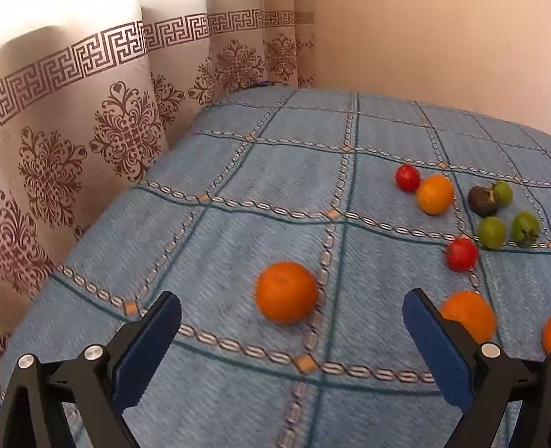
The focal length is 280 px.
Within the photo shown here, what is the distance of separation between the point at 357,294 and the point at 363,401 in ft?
0.242

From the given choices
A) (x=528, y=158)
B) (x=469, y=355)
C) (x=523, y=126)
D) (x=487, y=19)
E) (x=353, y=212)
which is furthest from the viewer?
(x=487, y=19)

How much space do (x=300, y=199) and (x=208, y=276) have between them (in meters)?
0.113

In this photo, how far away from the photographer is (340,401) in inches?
5.08

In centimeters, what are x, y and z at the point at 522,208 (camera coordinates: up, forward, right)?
(1.4, 22.9, 28.6)

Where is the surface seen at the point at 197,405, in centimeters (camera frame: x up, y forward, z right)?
(-10.1, 12.9, -4.5)

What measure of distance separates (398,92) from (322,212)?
1.066m

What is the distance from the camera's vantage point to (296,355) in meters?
0.152

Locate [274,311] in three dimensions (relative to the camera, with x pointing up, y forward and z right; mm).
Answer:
(-50, 156, -1)

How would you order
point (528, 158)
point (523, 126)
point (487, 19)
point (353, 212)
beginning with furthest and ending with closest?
point (487, 19)
point (523, 126)
point (528, 158)
point (353, 212)

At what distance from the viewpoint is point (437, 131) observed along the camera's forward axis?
0.365 metres

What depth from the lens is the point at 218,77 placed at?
0.569m

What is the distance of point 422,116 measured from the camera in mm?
417

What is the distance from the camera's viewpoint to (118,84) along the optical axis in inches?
10.28

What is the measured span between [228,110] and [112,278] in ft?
1.102

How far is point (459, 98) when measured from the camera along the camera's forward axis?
36.23 inches

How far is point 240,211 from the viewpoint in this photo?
0.812 feet

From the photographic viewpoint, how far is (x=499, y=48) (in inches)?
27.35

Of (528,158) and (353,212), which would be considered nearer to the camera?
(353,212)

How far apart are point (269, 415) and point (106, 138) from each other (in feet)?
1.136

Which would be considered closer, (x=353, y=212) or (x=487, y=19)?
(x=353, y=212)

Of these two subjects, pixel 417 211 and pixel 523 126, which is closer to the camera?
pixel 417 211

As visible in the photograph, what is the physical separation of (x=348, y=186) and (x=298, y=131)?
0.452 feet
